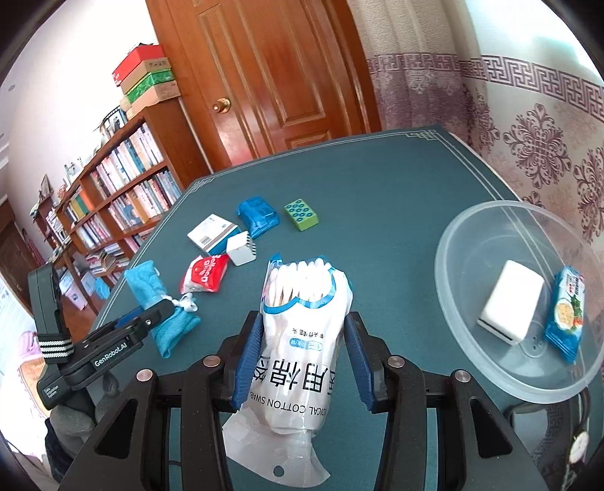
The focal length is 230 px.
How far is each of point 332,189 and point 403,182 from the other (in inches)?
4.78

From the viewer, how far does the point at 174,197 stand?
3.295 ft

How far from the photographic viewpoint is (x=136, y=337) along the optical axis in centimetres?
14.4

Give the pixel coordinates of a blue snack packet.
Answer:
(566, 310)

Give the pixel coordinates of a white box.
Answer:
[510, 302]

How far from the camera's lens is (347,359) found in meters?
0.181

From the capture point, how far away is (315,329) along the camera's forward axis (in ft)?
0.342

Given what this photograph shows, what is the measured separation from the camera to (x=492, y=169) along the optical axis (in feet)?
0.966

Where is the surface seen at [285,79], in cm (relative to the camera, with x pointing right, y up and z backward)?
(-6.8, 70.1, -72.5)

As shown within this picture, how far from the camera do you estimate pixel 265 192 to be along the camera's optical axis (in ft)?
1.465

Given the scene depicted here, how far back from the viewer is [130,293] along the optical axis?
36.0cm

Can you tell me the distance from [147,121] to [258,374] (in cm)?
101.8

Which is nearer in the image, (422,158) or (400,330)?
(400,330)

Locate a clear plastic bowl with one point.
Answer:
[472, 242]

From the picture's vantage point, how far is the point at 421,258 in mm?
227

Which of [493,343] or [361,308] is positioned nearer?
[493,343]

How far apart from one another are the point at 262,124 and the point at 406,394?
1.031 metres

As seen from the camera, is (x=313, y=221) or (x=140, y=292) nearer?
(x=140, y=292)

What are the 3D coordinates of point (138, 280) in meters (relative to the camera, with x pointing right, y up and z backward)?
(-0.186, -0.028, -0.214)

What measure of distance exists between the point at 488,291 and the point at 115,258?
2.007 metres
